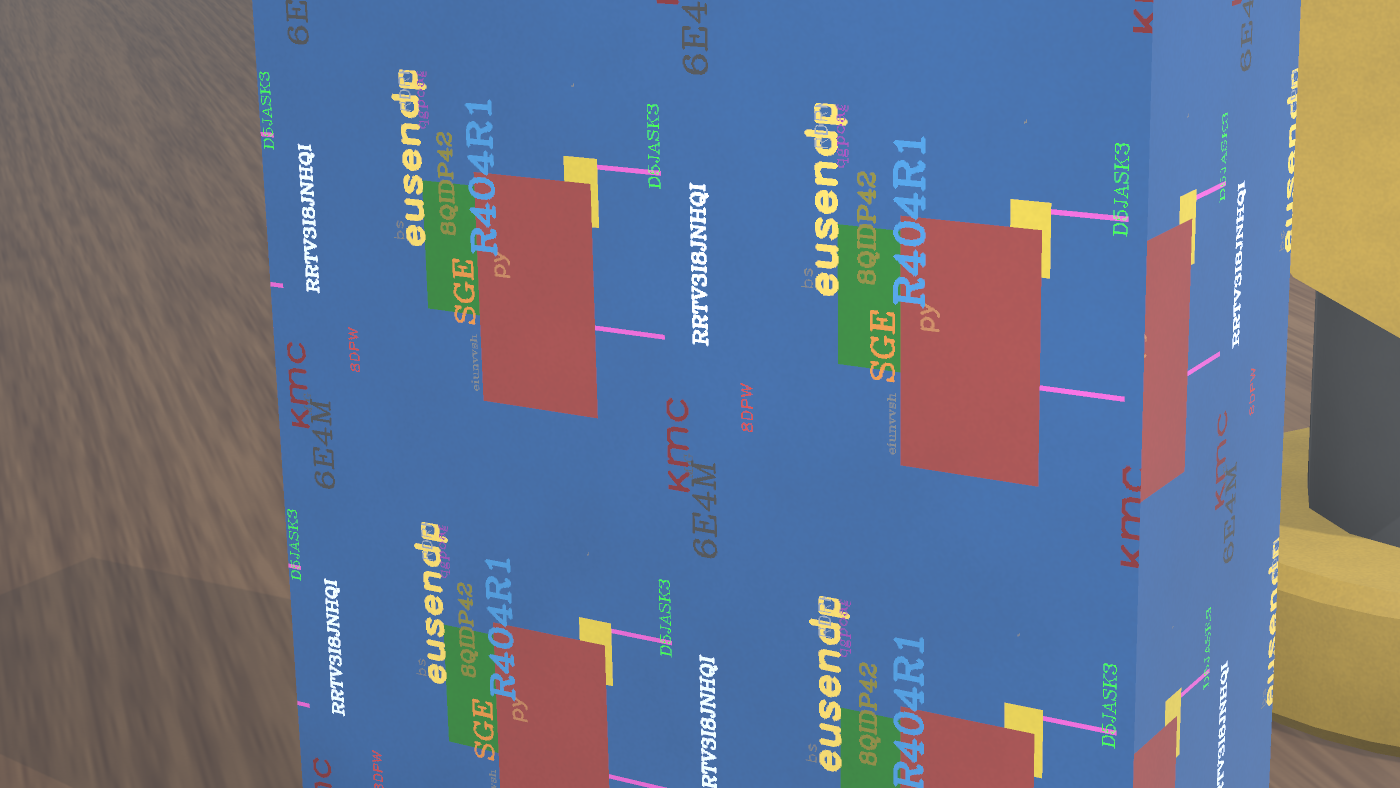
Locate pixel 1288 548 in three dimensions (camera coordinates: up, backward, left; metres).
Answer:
(-0.032, -0.563, -0.123)

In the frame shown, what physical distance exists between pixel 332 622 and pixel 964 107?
158 millimetres

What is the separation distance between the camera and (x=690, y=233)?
0.415 m

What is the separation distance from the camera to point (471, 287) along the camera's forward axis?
1.442 ft

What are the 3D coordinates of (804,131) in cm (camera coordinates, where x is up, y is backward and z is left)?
(3.9, -40.0, -1.5)

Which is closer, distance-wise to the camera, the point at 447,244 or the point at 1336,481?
the point at 447,244

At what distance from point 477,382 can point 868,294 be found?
0.076 m

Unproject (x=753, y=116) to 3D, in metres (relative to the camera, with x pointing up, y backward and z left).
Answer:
(0.042, -0.404, -0.008)

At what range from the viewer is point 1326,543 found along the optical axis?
1.857 ft

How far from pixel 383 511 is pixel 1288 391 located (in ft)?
1.365

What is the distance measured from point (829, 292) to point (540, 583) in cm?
7.8

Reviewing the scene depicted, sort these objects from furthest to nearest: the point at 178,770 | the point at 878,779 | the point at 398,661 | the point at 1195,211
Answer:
1. the point at 178,770
2. the point at 398,661
3. the point at 878,779
4. the point at 1195,211

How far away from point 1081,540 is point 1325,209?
0.541 ft

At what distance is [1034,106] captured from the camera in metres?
0.379

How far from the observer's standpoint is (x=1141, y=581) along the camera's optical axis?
39.0cm

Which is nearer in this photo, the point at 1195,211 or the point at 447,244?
the point at 1195,211

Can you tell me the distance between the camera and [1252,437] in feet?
1.389

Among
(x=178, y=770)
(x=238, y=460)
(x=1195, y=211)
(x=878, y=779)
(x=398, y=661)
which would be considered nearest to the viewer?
(x=1195, y=211)

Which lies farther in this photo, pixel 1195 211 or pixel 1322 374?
pixel 1322 374

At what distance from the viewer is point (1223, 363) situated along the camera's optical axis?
408mm

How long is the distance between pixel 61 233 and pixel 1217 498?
73.2 centimetres

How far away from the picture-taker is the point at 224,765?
0.552 m

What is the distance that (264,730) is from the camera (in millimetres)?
570
